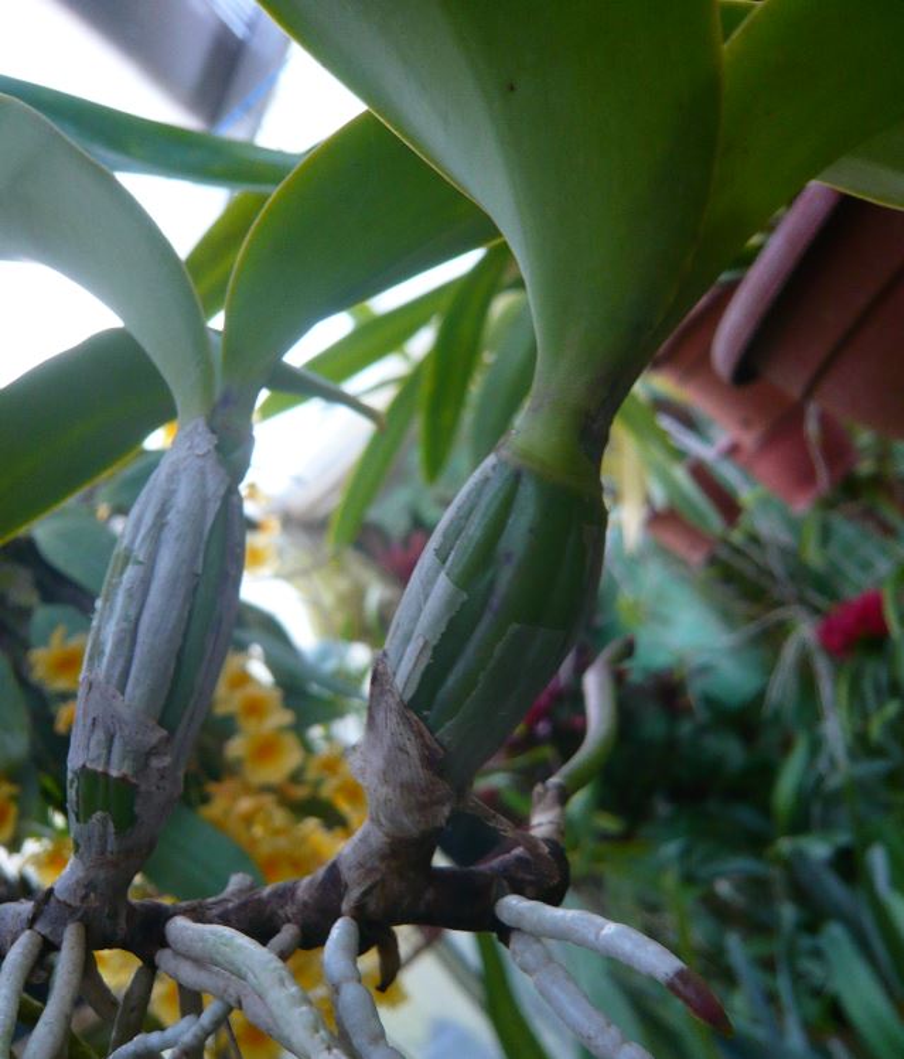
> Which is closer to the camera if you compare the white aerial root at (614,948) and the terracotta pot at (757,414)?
the white aerial root
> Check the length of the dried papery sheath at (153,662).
0.110 m
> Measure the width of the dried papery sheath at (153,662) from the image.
0.029 m
